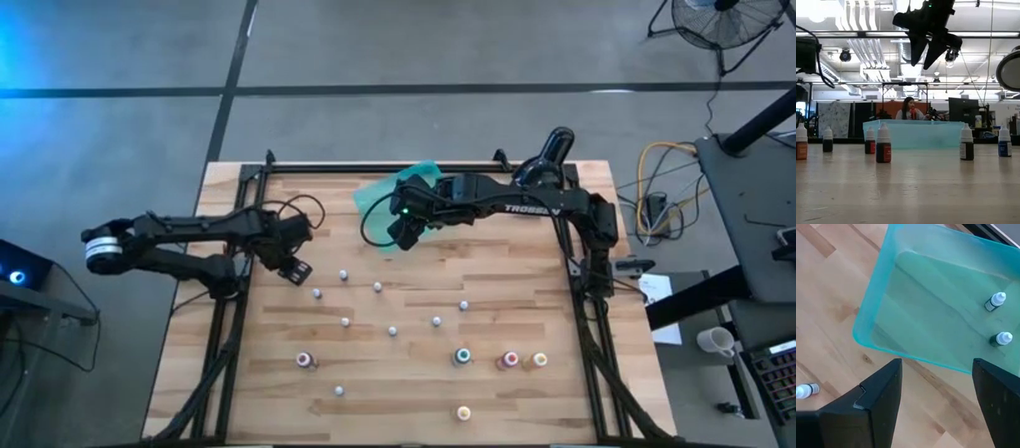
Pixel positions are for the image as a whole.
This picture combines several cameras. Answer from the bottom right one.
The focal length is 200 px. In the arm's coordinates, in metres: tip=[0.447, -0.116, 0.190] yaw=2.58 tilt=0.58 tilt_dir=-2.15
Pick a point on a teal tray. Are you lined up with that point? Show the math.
Teal tray: at (910, 351)
Where the gripper would land: (928, 375)
Offset right in the picture ≈ -0.027 m
Offset up in the picture ≈ 0.036 m
Picture right, in the arm's axes = (cos(yaw), sin(yaw)) = (cos(2.58), sin(2.58)) = (-0.846, 0.533)
Picture up, in the arm's axes = (-sin(yaw), cos(yaw)) = (-0.533, -0.846)
Move = offset right * picture right + offset up * picture up = -0.027 * (-0.846, 0.533) + 0.036 * (-0.533, -0.846) = (0.004, -0.045) m
New position = tip + move = (0.447, -0.116) + (0.004, -0.045) = (0.451, -0.161) m
Length of the move = sqrt(0.004^2 + (-0.045)^2) = 0.045 m
Lined up (within 0.02 m)? 0.045 >= 0.02, so no
